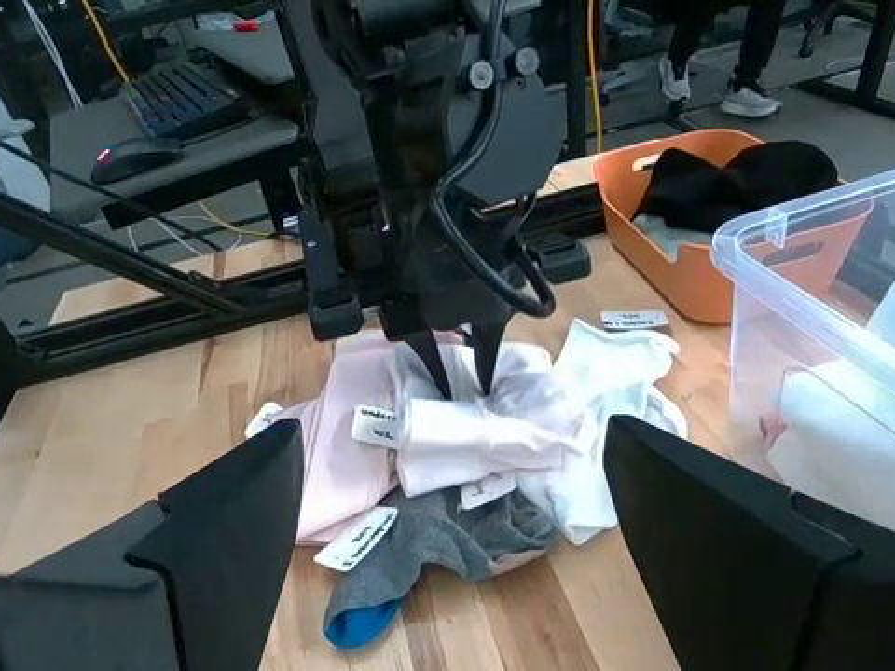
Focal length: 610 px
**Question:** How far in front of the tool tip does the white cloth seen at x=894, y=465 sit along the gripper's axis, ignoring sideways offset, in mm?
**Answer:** 126

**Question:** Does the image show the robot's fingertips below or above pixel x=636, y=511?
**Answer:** above

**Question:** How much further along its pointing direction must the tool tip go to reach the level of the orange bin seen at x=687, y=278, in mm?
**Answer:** 349

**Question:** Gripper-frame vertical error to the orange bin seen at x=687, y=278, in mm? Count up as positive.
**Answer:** -66

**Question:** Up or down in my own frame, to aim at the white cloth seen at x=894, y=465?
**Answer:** down

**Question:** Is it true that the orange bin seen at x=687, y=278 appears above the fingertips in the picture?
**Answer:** yes

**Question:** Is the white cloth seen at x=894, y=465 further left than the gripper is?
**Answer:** no

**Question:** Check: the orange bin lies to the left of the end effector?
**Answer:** no

